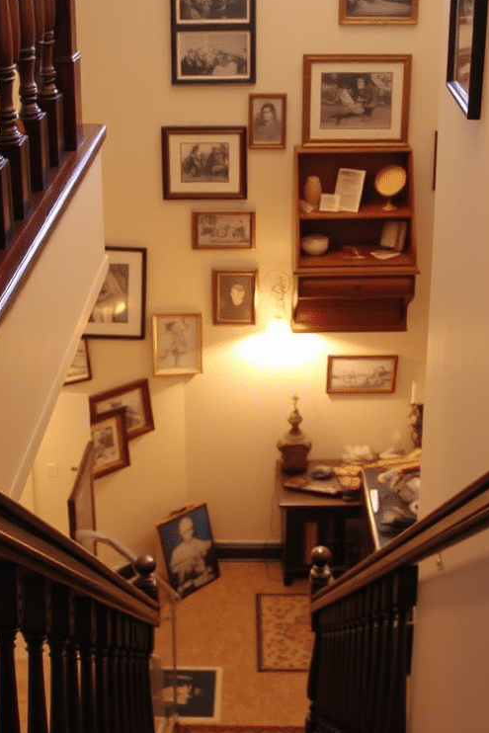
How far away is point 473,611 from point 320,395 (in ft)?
16.9

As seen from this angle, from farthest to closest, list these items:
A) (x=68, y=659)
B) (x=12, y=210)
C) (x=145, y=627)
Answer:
(x=145, y=627), (x=12, y=210), (x=68, y=659)

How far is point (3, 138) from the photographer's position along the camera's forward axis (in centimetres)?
274

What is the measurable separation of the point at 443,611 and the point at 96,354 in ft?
15.3

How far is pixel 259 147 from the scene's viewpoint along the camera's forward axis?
7787mm

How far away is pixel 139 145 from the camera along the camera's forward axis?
7742 mm

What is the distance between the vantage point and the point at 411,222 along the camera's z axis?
780 cm

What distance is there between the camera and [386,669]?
3.62 metres

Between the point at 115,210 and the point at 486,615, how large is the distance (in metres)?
5.27

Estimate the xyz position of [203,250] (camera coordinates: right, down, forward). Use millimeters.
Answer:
(-264, -738, 8015)

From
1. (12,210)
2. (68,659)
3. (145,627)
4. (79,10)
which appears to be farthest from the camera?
(79,10)

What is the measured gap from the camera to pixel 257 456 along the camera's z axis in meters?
8.53

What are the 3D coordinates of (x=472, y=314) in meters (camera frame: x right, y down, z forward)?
(0.63, -0.14, 3.46)

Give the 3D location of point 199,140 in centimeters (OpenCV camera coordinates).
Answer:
(-28, -138, 772)

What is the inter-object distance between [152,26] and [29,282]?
501 cm

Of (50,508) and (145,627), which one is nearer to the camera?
(145,627)

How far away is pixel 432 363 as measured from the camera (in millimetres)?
4354

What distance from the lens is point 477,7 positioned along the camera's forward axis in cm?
325

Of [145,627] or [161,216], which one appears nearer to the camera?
[145,627]

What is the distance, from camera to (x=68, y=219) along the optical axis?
11.1 ft

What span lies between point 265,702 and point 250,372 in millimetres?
2181

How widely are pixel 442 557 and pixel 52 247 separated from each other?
5.10 ft

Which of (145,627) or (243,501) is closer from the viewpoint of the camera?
(145,627)
